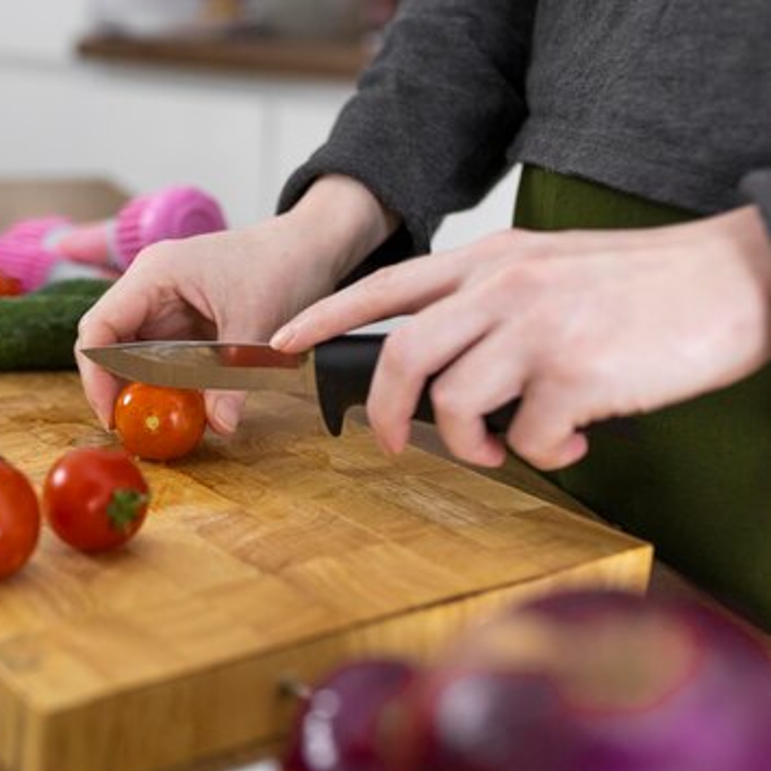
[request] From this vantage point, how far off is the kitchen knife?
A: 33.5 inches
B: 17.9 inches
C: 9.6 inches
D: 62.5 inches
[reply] A
